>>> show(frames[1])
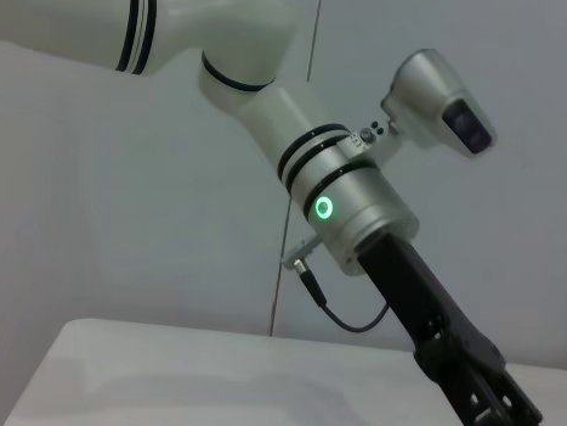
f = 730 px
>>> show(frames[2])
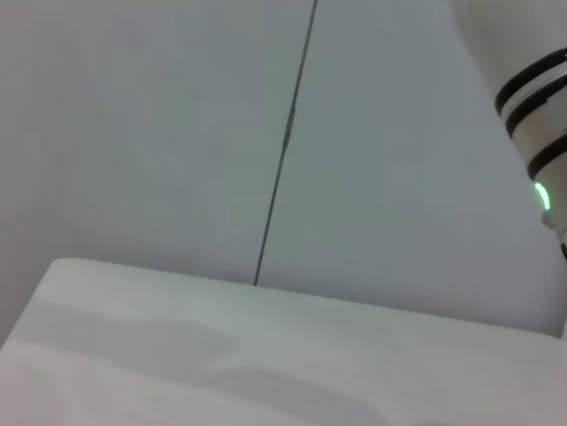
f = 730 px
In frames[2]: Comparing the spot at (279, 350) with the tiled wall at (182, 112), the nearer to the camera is the spot at (279, 350).
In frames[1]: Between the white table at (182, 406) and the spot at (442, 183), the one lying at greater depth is the spot at (442, 183).
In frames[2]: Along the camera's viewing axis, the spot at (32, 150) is 78.6 cm out.
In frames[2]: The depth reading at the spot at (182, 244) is 83.3 cm.
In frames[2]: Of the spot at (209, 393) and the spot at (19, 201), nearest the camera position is the spot at (209, 393).
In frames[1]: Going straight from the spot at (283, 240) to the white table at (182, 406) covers 25.6 cm.
